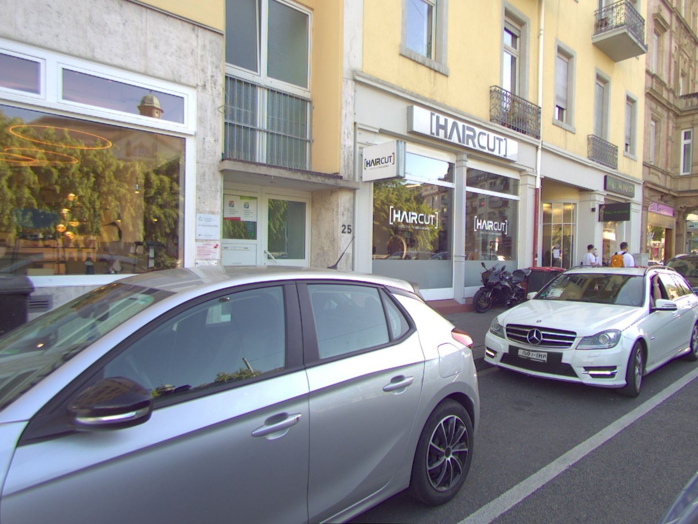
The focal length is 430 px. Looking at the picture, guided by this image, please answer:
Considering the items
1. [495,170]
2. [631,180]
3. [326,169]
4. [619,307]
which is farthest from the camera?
[631,180]

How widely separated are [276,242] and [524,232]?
6.96 meters

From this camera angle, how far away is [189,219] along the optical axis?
240 inches

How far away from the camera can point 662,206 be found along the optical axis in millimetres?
19047

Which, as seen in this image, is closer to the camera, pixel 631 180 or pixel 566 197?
pixel 566 197

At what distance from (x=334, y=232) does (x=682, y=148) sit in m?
21.4

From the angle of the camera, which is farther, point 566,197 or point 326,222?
point 566,197

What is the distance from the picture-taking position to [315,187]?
8166 mm

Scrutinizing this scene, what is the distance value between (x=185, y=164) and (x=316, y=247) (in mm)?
2951

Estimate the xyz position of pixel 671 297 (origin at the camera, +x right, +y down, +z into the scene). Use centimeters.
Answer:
(405, 43, 532)

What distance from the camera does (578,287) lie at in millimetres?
6577

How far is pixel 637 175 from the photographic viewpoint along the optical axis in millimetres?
16852

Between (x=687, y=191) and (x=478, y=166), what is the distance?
642 inches

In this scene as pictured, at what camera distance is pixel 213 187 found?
20.5ft

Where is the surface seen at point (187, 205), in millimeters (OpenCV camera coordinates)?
(-2240, -748, 6071)

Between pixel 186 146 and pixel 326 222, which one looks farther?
pixel 326 222

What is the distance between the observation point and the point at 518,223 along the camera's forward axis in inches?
476

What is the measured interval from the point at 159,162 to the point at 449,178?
238 inches

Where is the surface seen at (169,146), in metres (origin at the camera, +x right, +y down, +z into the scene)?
(-2.96, -1.83, 7.24)

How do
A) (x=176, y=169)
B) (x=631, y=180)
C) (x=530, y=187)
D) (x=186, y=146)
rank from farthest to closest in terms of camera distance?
(x=631, y=180)
(x=530, y=187)
(x=176, y=169)
(x=186, y=146)

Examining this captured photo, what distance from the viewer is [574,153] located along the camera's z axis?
13195 mm

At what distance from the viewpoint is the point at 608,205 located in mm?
14835

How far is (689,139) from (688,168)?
1890 millimetres
